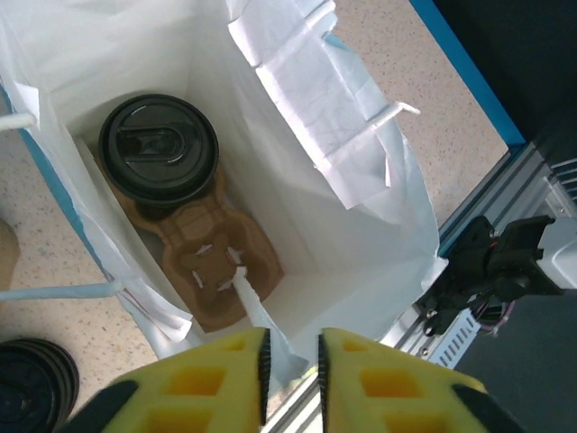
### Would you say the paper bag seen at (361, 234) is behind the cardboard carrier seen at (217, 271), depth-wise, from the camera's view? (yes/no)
no

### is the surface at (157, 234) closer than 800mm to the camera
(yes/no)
yes

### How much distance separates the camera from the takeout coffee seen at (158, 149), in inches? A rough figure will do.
10in

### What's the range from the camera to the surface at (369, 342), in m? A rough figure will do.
0.08m

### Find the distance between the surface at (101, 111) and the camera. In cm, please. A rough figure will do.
28cm

